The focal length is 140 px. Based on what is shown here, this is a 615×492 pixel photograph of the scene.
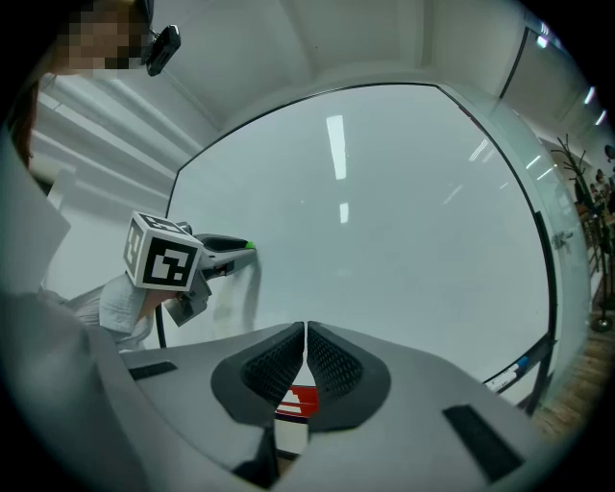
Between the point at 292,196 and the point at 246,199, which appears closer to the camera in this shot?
the point at 292,196

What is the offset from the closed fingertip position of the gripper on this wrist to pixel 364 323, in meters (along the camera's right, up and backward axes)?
(0.099, -0.065, -0.103)

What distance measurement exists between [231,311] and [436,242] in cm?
42.3

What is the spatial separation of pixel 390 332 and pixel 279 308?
195 mm

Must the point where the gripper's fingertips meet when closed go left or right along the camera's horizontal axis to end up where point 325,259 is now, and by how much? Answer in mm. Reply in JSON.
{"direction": "right", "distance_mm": 38}

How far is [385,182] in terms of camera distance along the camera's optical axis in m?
0.246

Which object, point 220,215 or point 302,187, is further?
point 220,215

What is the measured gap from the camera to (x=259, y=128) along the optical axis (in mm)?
398

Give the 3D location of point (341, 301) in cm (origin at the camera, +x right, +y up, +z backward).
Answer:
(5.6, -8.5, -22.8)

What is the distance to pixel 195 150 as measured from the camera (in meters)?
0.716

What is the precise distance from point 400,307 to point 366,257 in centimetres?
9.9

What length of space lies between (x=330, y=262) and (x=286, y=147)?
319mm

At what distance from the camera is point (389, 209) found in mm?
234

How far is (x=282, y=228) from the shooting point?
0.286m

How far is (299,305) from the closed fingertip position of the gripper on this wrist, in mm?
147

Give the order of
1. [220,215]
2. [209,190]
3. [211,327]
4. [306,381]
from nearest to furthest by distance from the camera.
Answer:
[306,381] < [211,327] < [220,215] < [209,190]

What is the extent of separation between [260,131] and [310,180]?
0.309 meters

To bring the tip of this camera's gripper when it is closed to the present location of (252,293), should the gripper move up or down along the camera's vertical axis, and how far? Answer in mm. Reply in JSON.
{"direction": "down", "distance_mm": 35}

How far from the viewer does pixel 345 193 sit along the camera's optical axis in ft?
0.865

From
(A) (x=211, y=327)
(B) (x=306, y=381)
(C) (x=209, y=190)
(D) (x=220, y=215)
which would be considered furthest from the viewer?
(C) (x=209, y=190)

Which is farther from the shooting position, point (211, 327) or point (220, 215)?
point (220, 215)

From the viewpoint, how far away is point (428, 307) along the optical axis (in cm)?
18.6

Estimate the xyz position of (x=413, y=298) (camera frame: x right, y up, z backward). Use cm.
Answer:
(17.0, -7.8, -19.6)

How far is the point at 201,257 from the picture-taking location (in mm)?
169

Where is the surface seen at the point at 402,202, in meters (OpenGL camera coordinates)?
(0.172, 0.086, -0.231)

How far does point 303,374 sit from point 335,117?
60.4 cm

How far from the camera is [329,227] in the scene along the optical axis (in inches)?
10.22
